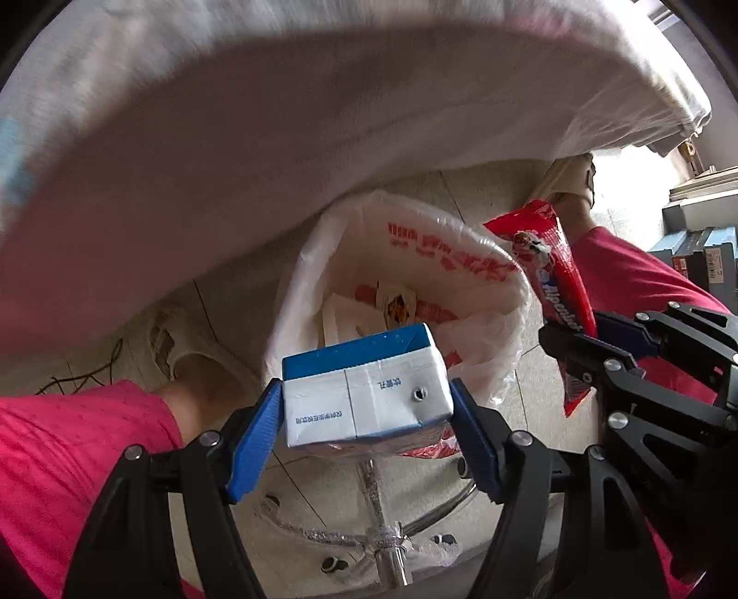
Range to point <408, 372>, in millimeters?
That's 103 millimeters.
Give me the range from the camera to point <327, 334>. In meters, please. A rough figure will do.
It's roughly 0.41 meters from the lens.
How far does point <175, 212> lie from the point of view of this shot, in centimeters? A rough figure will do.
Depth: 10 centimeters.
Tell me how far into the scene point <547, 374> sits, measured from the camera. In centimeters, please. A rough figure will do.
51 centimeters from the camera.
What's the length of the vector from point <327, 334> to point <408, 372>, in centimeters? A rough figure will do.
approx 32 centimeters
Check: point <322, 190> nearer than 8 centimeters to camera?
nope
